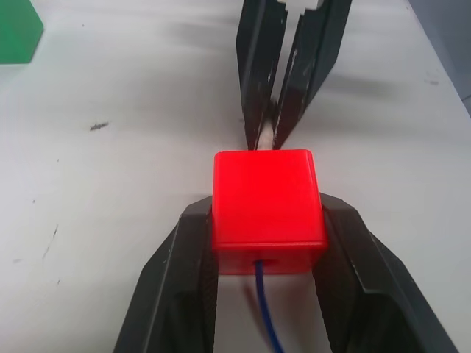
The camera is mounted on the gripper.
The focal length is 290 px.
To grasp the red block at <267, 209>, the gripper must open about 2.8 cm.
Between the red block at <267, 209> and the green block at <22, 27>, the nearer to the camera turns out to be the red block.
